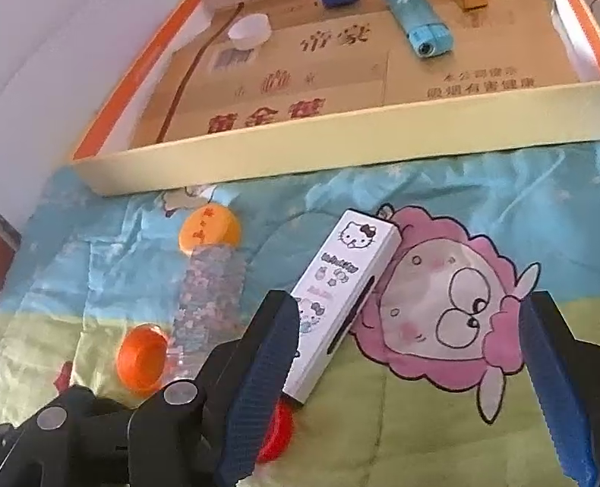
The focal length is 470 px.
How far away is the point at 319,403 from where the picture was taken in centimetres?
16.1

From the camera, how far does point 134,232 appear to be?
0.25 m

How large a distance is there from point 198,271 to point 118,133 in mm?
159

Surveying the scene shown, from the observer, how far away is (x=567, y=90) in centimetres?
15.4

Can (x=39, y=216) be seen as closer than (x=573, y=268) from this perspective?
No

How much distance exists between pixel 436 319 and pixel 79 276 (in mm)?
199

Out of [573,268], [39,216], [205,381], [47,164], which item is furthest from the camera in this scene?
[47,164]

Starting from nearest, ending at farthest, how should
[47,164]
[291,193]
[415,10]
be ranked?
[291,193]
[415,10]
[47,164]

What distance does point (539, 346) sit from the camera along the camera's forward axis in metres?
0.09

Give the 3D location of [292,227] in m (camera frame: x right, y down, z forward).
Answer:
(-0.004, -0.007, 0.211)

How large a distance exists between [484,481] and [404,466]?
0.084 feet

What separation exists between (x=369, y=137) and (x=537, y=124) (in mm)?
73

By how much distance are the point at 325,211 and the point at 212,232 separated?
5.3 centimetres

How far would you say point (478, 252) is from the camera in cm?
16.8

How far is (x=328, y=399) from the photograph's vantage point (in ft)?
0.53

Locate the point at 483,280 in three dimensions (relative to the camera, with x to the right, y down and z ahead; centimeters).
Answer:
(6.6, 1.4, 16.1)

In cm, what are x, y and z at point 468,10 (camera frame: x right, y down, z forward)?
(10.2, -14.7, 25.6)

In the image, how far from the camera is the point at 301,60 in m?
0.28

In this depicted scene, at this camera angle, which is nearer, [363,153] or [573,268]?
[573,268]

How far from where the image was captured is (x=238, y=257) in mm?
201

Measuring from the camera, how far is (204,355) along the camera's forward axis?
0.561ft

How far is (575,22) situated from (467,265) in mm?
152

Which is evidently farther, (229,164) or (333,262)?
(229,164)
